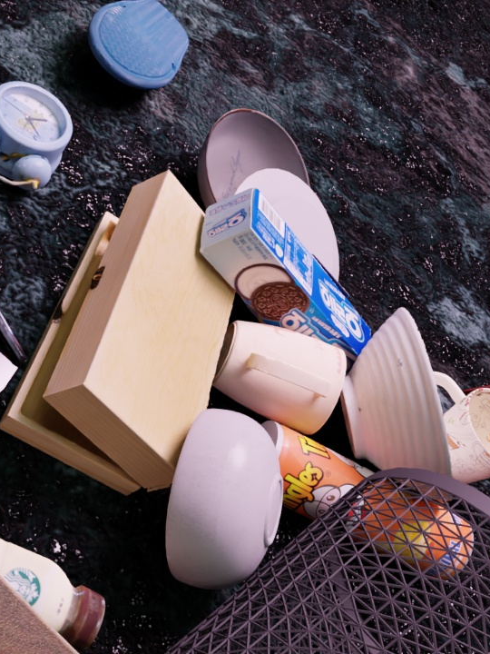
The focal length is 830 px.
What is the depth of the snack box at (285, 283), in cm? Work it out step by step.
Edges: (218, 201), (353, 359)
Physical size across the view: about 19.3 cm
Size in the image = sqrt((353 - 218)^2 + (359 - 201)^2) = 208 px
Depth = focal length * physical size / size in the image = 830 * 19.3 / 208 = 77.0 cm
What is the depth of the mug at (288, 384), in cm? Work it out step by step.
Edges: (222, 348), (338, 398)
Physical size across the view: about 11.3 cm
Size in the image = sqrt((338 - 222)^2 + (398 - 348)^2) = 126 px
Depth = focal length * physical size / size in the image = 830 * 11.3 / 126 = 74.4 cm
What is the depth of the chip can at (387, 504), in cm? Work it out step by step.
Edges: (268, 434), (473, 532)
Physical size across the view: about 20.1 cm
Size in the image = sqrt((473 - 268)^2 + (532 - 434)^2) = 227 px
Depth = focal length * physical size / size in the image = 830 * 20.1 / 227 = 73.5 cm
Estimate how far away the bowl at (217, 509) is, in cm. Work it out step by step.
Edges: (237, 411), (204, 589)
Physical size across the view: about 13.6 cm
Size in the image = sqrt((237 - 204)^2 + (589 - 411)^2) = 181 px
Depth = focal length * physical size / size in the image = 830 * 13.6 / 181 = 62.4 cm
